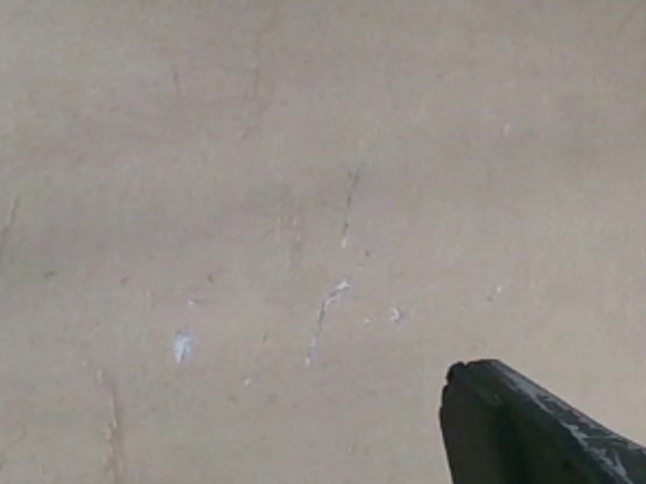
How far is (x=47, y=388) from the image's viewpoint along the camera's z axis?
0.258m

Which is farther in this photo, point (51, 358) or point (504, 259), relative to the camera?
point (504, 259)

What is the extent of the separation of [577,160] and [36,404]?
20.4 centimetres

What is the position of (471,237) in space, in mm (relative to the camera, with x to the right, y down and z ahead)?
(49, -2, 320)

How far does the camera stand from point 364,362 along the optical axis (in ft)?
0.970

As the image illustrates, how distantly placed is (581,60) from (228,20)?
0.444ft

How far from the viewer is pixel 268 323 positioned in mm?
286

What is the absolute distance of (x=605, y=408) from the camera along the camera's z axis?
1.069ft

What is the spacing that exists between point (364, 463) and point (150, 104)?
0.128 metres

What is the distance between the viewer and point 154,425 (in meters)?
0.267

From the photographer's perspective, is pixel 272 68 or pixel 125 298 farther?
pixel 272 68

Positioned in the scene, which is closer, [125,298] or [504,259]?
[125,298]

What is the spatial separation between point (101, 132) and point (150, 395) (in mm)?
79

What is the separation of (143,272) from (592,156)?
0.170 meters

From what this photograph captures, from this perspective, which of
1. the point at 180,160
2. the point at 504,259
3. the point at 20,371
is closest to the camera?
the point at 20,371

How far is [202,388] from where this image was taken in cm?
27.5

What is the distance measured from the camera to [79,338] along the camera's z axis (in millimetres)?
264

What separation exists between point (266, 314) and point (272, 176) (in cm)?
4.4

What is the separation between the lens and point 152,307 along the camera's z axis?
0.899ft

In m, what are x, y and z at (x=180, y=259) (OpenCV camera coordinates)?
(-0.043, 0.005, 0.280)

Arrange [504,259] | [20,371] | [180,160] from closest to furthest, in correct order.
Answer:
[20,371]
[180,160]
[504,259]

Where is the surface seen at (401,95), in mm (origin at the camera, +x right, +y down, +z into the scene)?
(26, -50, 321)

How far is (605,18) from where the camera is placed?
0.362 metres
